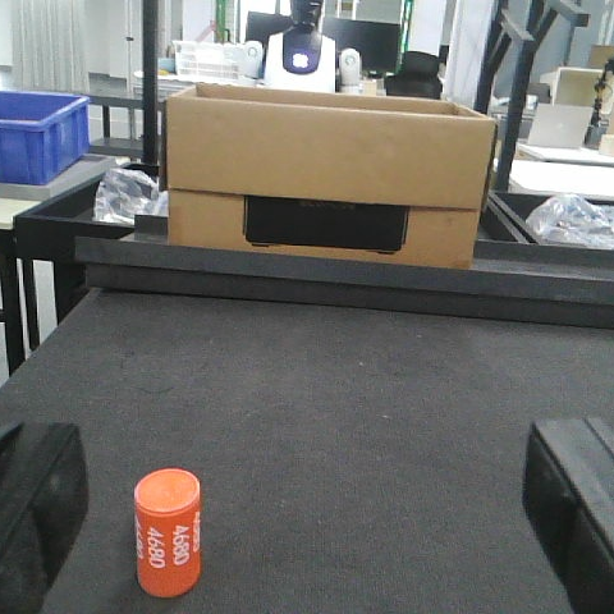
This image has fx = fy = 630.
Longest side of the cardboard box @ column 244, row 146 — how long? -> 45.3cm.
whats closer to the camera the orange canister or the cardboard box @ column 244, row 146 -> The orange canister, I think.
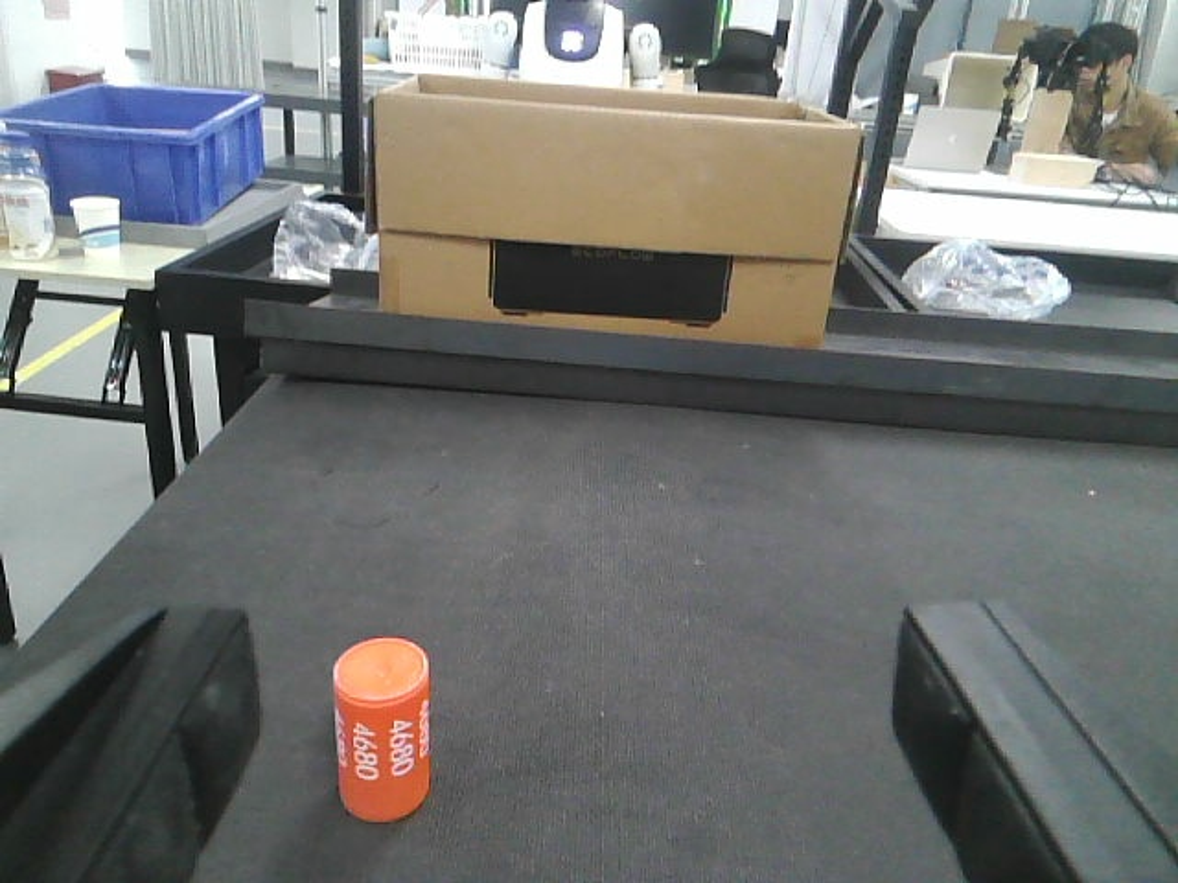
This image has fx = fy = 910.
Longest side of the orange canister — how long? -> 8.8cm.
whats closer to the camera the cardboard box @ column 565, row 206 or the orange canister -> The orange canister, I think.
